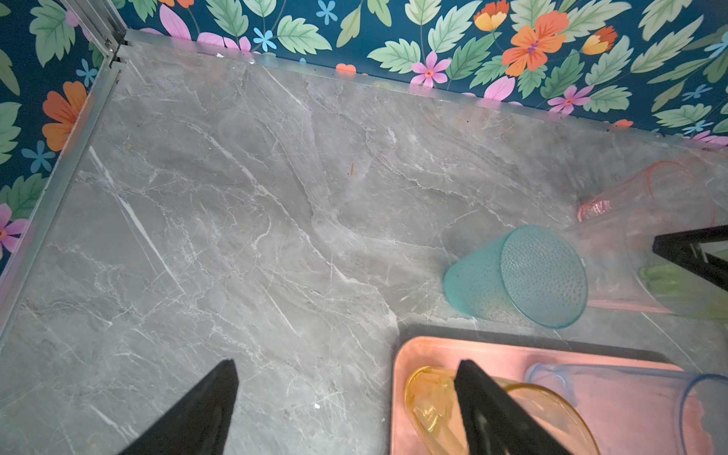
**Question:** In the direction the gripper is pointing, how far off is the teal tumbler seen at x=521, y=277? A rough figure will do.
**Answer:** 10 centimeters ahead.

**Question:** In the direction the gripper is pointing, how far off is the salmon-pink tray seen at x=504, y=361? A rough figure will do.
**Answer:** 14 centimeters ahead.

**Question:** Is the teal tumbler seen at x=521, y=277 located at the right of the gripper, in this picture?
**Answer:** Yes

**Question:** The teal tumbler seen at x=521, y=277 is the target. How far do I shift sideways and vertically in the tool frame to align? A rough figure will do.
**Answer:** It's 14 centimeters to the right and 4 centimeters down in the gripper's frame.

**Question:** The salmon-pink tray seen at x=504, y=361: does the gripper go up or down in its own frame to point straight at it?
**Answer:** Move down.

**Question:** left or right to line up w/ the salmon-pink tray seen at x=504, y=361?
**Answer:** Looks like right.

